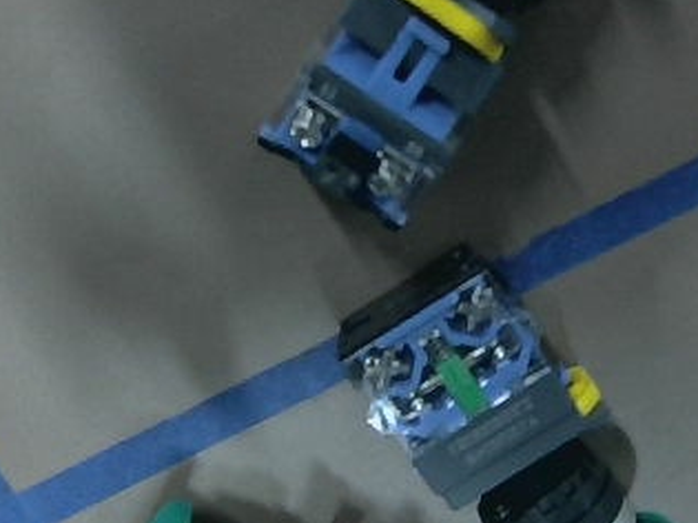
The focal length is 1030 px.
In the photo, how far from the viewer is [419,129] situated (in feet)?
0.580

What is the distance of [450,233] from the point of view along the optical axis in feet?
0.708

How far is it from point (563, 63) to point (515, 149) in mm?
20

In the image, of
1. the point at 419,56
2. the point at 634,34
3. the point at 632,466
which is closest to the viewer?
the point at 419,56

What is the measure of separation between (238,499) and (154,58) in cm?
9.5

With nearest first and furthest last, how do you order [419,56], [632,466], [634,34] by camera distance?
[419,56] → [634,34] → [632,466]

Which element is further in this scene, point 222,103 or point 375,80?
point 222,103

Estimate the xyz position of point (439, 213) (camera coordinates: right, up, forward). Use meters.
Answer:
(0.019, 0.010, 0.215)

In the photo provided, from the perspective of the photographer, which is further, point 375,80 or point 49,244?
point 49,244

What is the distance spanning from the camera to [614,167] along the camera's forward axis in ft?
0.699

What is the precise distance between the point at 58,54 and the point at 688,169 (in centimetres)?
12.9

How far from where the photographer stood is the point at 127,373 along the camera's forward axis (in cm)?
22.0

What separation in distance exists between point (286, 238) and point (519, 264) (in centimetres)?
4.9

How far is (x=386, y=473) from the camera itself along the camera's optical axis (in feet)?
0.743

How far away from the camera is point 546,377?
0.628 ft

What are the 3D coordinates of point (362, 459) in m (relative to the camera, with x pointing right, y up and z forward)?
(0.003, -0.044, 0.226)

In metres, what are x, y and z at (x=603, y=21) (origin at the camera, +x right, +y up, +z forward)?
(0.052, 0.049, 0.207)

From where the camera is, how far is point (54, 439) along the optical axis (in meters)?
0.223

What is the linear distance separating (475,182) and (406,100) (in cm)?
4.3

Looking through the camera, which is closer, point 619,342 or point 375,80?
point 375,80

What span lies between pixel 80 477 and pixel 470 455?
0.086 meters

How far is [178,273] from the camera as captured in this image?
216 millimetres

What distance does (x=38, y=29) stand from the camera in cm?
20.6
